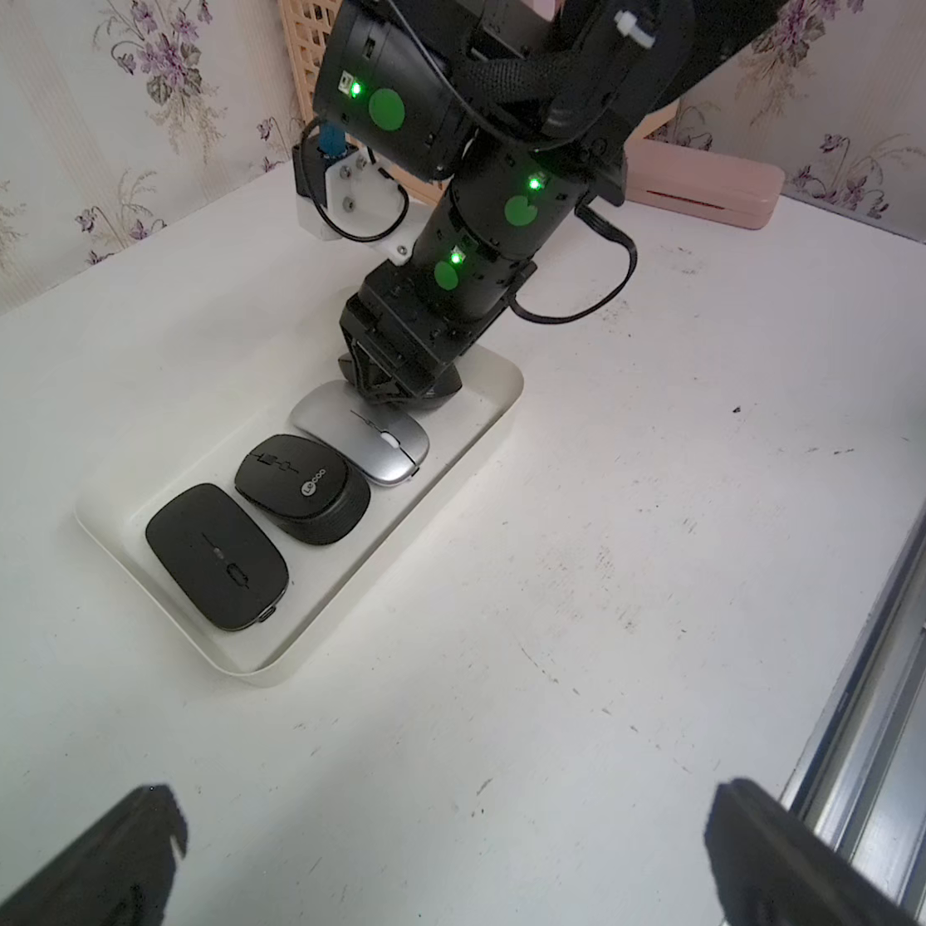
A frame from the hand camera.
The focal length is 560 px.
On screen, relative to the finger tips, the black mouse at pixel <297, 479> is higher.
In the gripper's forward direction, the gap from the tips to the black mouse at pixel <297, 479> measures 0.27 m.
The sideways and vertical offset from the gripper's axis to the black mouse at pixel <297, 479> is 0.10 m left and 0.07 m down.
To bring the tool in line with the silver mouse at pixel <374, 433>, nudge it left.
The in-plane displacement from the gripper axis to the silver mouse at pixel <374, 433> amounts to 0.05 m left and 0.06 m down.
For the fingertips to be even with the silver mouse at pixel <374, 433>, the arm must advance 0.33 m.
